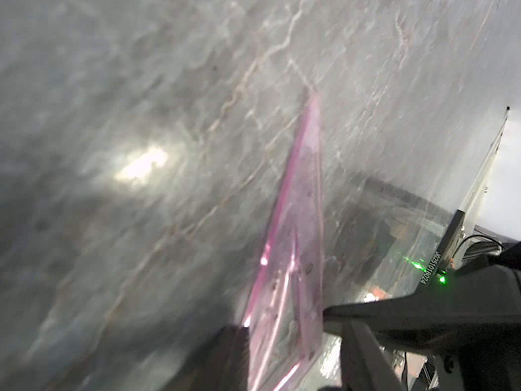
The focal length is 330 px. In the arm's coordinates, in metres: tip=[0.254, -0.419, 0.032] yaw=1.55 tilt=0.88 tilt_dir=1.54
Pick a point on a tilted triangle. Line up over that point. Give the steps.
Tilted triangle: at (298, 230)
Spot straight below the gripper: (255, 315)
Error right in the image ≈ 0.021 m
Error up in the image ≈ 0.018 m
Image right, in the arm's axes = (cos(yaw), sin(yaw)) = (cos(1.55), sin(1.55)) = (0.021, 1.000)
Image up, in the arm's axes = (-sin(yaw), cos(yaw)) = (-1.000, 0.021)
Move = error right · image right + error up · image up = 0.021 · (0.021, 1.000) + 0.018 · (-1.000, 0.021) = (-0.018, 0.021) m
Goal = tip + move = (0.254, -0.419) + (-0.018, 0.021) = (0.236, -0.398) m
Distance to move = √((-0.018)² + 0.021²) = 0.028 m
Lined up to begin with (within 0.02 m)? 0.028 ≥ 0.02, so no
